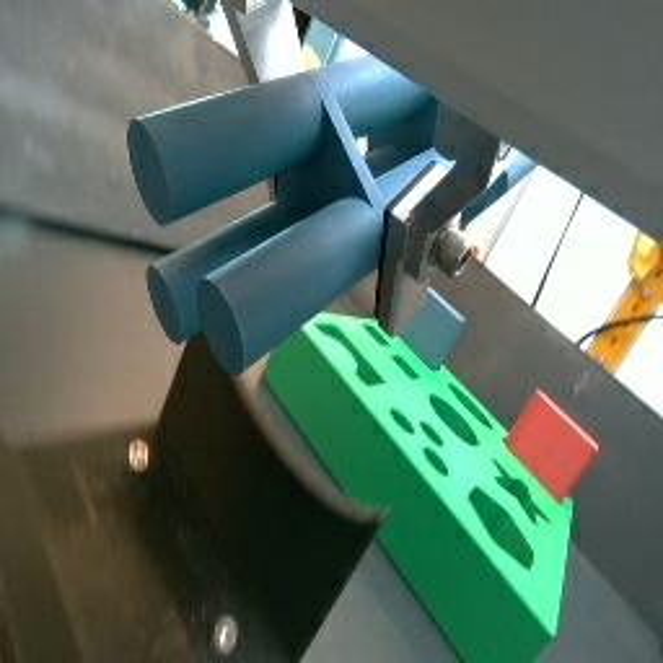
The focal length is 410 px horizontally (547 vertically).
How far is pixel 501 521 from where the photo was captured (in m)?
0.292

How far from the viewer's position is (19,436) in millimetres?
178

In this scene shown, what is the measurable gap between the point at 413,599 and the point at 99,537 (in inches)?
7.21

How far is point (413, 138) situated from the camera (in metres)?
0.154

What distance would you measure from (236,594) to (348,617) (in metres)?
0.069

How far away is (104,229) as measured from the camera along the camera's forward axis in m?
0.331

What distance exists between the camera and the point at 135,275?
32.6 cm

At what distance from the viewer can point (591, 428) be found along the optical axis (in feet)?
1.573

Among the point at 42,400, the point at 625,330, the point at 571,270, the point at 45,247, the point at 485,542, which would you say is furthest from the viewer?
the point at 571,270

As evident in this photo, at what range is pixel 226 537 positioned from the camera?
0.190 metres

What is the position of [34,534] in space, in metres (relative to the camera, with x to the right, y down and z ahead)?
(-0.105, 0.056, 0.146)

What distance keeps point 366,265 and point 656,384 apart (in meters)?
2.175

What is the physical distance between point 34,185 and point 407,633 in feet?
1.113

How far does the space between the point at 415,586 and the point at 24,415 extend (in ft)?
0.751

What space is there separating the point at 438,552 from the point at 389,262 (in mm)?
183

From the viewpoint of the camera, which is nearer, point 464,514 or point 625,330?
point 464,514

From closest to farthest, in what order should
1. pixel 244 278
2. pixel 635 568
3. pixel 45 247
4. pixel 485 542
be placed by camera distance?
pixel 244 278 < pixel 485 542 < pixel 45 247 < pixel 635 568

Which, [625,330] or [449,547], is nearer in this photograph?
[449,547]

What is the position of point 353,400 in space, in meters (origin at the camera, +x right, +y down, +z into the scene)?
(0.021, 0.036, 0.284)

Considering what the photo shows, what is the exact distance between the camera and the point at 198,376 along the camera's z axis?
20.4cm

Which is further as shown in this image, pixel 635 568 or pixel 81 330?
pixel 635 568

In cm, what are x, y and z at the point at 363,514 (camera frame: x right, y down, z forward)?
(1.5, 5.3, 15.5)

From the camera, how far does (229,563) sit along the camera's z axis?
0.185 m
